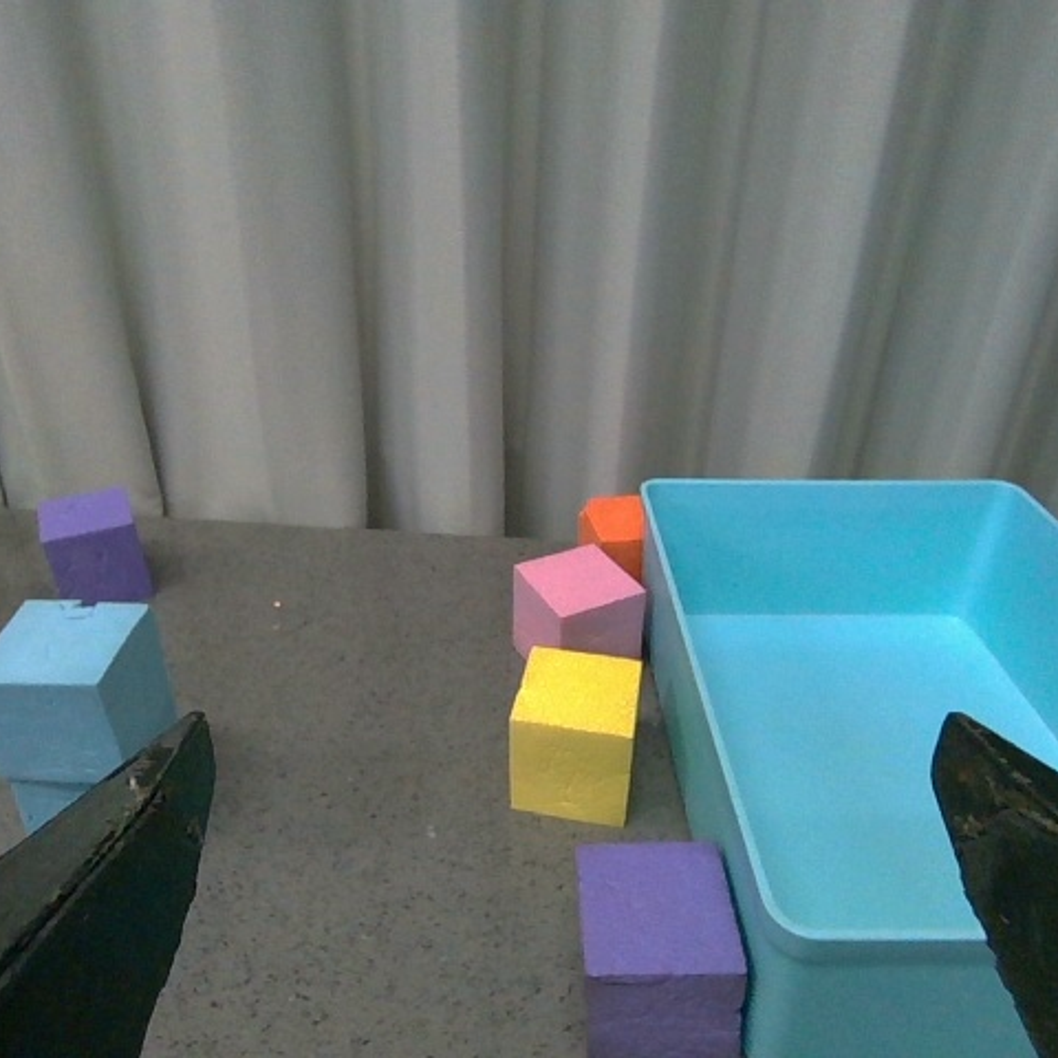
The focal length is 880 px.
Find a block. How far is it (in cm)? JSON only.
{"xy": [574, 721], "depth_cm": 42.0}
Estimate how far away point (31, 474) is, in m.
0.72
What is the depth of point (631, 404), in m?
0.65
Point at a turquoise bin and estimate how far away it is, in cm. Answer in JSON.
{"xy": [832, 616], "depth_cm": 60.3}
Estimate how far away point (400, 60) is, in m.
0.55
